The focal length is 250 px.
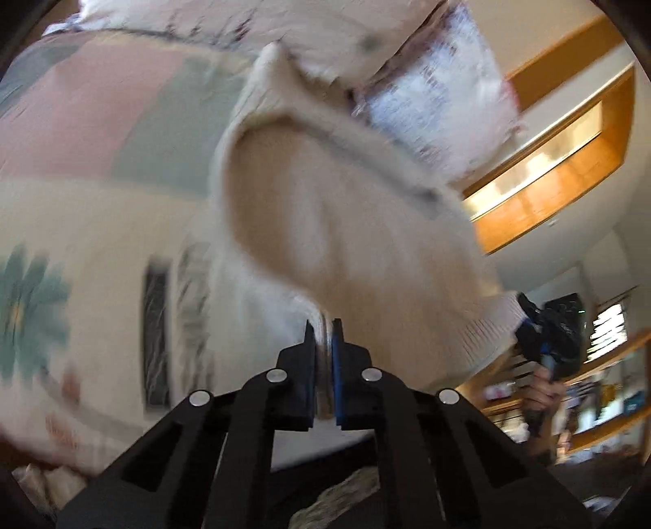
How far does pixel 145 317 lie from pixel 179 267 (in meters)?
0.034

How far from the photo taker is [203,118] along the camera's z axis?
17.6 centimetres

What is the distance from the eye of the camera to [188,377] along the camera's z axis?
9.7 centimetres

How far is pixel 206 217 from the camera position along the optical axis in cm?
14.0

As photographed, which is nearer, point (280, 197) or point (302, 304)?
point (302, 304)

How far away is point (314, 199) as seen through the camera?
20.2 centimetres

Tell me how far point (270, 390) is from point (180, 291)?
0.248ft

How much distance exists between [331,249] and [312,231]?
0.020 meters

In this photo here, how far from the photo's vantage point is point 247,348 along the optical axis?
12.1 cm

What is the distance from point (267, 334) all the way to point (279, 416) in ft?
0.224

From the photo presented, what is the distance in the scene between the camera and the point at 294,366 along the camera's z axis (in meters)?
0.085

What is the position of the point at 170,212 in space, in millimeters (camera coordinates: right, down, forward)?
(-92, -35, 126)

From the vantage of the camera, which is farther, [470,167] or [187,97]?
[470,167]

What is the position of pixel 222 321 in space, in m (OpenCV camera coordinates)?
(-0.053, 0.026, 0.120)

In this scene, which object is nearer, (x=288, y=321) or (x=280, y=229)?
(x=288, y=321)

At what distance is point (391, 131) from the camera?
1.482 ft

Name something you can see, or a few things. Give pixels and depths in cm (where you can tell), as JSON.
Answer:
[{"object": "cream ribbed knit garment", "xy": [346, 212], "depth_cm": 22.1}, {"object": "bedspread", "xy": [101, 171]}]

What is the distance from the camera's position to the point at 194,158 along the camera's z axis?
15.3 centimetres
